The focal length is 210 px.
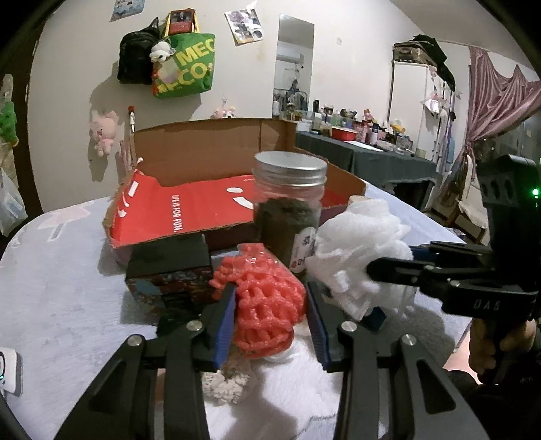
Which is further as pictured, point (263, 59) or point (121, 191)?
point (263, 59)

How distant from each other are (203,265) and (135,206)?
22.0cm

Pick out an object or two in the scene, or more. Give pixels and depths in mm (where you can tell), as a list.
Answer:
- red foam net (267,305)
- pouf (358,243): 143 mm
- black box (169,263): 133 mm

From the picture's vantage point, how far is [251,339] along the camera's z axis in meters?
0.10

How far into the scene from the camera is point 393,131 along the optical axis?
136.2 cm

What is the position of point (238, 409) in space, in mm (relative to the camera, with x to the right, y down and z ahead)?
(-22, 120, 104)

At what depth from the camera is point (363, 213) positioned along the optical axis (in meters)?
0.15

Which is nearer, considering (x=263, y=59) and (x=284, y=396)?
(x=284, y=396)

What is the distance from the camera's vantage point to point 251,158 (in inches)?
17.95

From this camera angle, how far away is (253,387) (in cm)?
11.8

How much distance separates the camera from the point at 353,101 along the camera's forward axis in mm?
1408

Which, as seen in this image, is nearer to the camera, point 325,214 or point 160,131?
point 325,214

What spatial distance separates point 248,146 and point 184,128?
0.497 feet

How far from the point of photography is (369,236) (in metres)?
0.14

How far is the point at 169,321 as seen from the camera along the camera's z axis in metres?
0.12

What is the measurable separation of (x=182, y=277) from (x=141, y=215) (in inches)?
7.55

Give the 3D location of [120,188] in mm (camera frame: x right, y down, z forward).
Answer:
(-221, -69, 240)

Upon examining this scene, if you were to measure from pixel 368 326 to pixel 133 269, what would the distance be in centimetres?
20.1
